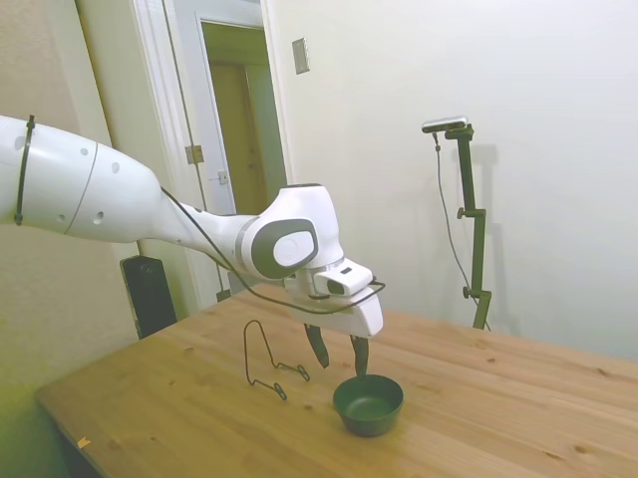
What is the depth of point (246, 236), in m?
0.561
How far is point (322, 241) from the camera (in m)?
0.615
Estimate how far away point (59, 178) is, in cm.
38.5
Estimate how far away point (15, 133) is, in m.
0.372
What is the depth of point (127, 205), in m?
0.424
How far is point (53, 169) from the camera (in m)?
0.382
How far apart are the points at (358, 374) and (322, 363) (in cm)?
8.5
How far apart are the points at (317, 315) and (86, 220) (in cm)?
39.7
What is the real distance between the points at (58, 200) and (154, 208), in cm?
9.7
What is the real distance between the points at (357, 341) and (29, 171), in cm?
49.5
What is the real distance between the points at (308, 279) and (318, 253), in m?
0.048
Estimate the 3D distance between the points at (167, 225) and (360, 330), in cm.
33.2
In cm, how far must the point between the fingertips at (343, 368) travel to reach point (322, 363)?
4.3
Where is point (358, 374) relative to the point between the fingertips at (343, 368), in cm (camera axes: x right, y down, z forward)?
2.3, -0.3, -3.9
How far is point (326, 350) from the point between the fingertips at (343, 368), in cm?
4.8
